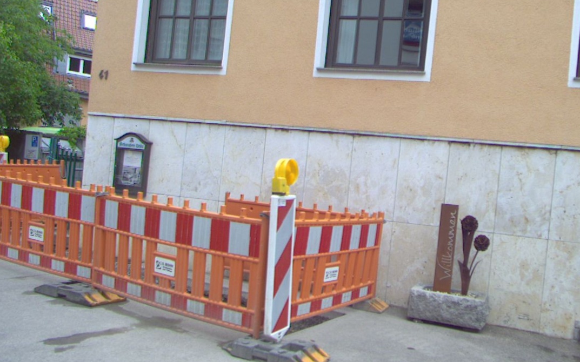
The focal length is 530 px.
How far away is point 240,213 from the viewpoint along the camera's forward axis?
23.1 ft

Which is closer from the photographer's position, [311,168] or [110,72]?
[311,168]

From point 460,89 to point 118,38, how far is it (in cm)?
495

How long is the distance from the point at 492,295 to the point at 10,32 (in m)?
14.2

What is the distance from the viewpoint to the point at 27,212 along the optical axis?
6.37 m

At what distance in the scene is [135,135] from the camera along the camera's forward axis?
7.89 metres

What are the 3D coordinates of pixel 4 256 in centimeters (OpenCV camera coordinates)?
(-315, 83, 659)

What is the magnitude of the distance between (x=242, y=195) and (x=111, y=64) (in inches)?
110

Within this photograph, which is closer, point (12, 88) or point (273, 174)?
point (273, 174)

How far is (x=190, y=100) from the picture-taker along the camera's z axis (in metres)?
7.64

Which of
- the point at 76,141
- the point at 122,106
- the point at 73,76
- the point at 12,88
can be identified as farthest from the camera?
the point at 73,76

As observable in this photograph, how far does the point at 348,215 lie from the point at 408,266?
936 mm

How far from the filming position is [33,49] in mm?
17129

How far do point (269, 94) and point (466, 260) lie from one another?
325cm

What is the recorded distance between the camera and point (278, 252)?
417cm

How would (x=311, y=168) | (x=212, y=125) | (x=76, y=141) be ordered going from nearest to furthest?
1. (x=311, y=168)
2. (x=212, y=125)
3. (x=76, y=141)

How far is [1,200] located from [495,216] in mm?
5633

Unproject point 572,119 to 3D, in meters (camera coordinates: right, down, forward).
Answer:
(3.14, -0.67, 5.55)

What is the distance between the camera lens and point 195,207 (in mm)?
7575

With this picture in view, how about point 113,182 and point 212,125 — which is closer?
point 212,125

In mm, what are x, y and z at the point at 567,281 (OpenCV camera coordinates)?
(3081, 1074, 5521)

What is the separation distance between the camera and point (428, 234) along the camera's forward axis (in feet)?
20.3

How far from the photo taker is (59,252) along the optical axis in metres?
8.80
